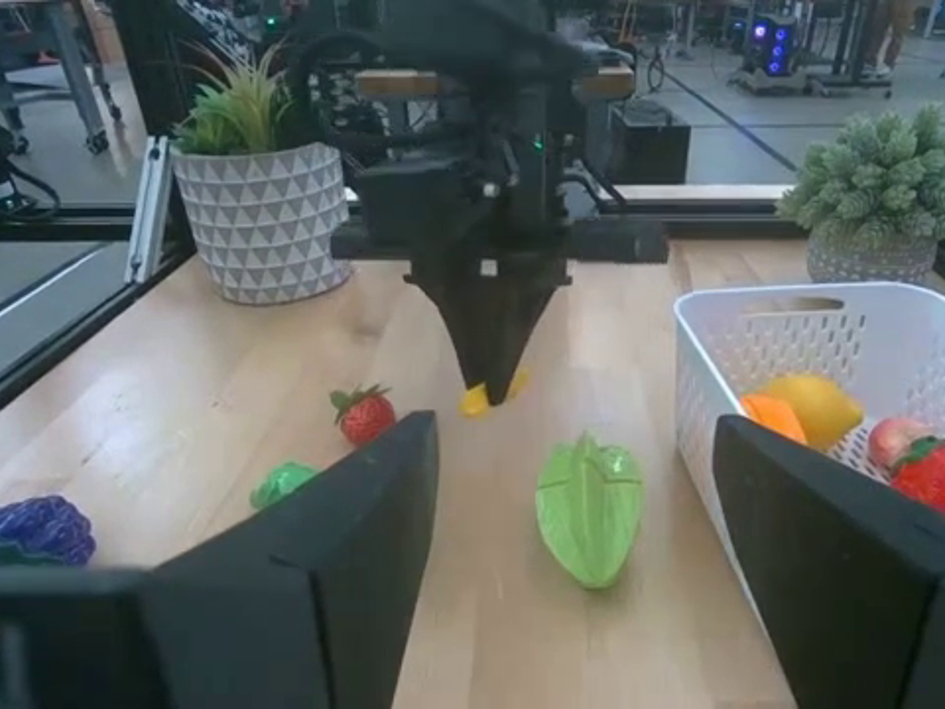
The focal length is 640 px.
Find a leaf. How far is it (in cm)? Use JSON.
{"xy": [591, 479], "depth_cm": 29.5}
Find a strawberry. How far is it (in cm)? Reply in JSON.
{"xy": [365, 410], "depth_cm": 36.4}
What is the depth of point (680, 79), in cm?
477.1
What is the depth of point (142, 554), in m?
0.307
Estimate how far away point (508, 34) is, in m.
0.248
